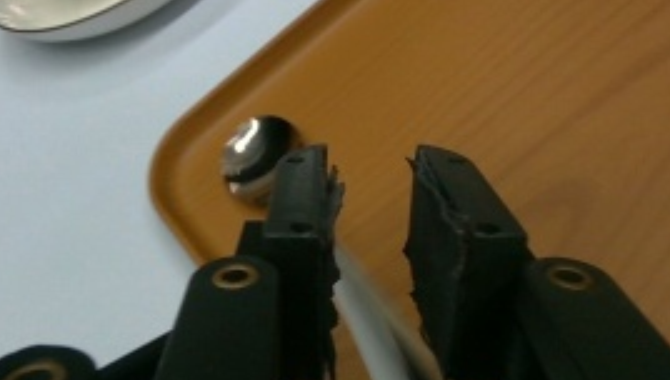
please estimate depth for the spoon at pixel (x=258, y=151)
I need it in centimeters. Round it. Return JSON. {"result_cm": 21}
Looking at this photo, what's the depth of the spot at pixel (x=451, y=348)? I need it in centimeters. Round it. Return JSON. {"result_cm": 8}
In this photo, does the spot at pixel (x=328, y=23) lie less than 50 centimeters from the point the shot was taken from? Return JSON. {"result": true}
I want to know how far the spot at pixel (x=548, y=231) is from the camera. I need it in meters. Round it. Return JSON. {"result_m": 0.18}
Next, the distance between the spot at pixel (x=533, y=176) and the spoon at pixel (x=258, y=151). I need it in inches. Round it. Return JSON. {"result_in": 4}
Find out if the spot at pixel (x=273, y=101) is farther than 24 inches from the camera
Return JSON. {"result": false}
